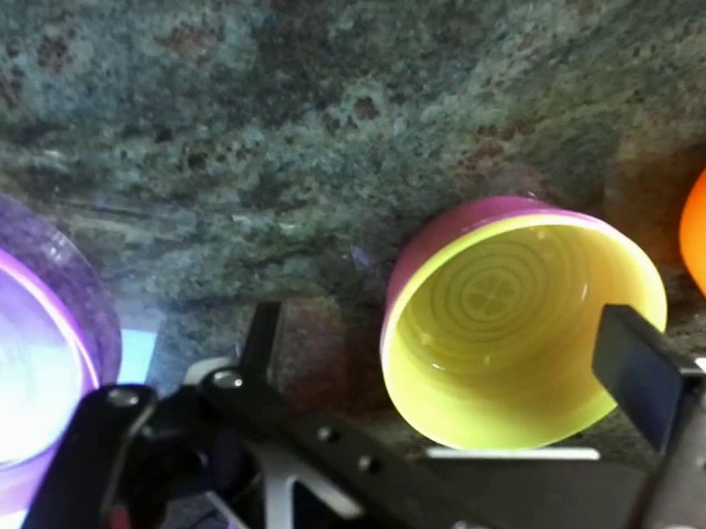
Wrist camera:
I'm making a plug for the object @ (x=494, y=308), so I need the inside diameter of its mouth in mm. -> approx. 111 millimeters
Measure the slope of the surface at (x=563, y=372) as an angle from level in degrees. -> approx. 71°
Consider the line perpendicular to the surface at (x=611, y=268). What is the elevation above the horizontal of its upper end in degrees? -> approx. 10°
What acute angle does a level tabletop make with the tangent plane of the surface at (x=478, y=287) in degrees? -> approx. 1°
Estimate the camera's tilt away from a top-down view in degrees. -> approx. 30°
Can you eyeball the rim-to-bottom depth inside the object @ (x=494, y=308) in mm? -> approx. 48 millimeters
